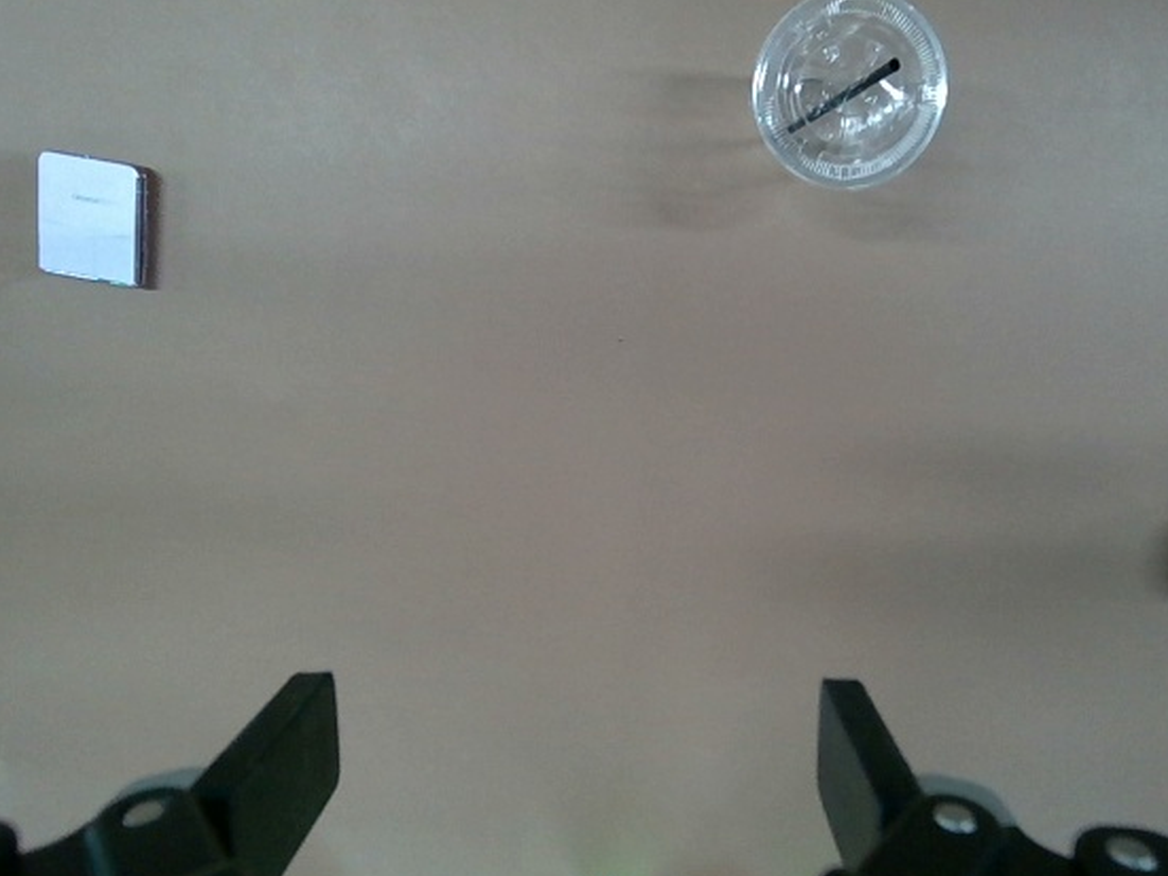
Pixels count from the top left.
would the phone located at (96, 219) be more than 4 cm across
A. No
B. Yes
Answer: B
